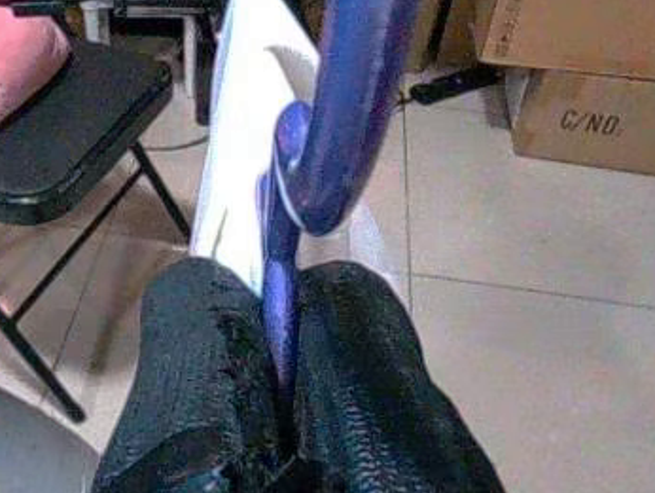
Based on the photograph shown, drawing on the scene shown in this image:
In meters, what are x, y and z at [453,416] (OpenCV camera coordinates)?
(0.011, 0.015, 0.070)

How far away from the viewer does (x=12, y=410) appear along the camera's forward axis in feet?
1.337

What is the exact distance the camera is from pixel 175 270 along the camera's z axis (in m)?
0.088

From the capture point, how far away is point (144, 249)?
1.248m

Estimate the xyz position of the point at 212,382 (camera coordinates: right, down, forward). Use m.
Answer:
(-0.010, 0.012, 0.067)

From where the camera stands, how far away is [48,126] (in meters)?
0.911

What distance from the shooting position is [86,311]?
113.7cm

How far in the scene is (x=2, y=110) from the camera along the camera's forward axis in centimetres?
90.1

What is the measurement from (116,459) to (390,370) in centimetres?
2.5

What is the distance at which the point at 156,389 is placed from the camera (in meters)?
0.068

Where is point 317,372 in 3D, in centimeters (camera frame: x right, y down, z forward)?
(-0.1, 1.1, 6.9)

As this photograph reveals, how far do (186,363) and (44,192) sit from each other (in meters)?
0.841

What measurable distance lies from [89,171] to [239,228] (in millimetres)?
827

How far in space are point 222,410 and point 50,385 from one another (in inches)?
39.51

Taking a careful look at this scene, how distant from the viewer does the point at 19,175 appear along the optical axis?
0.856 m

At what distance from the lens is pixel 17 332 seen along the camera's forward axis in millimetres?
954

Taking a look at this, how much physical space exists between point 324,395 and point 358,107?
0.98 inches
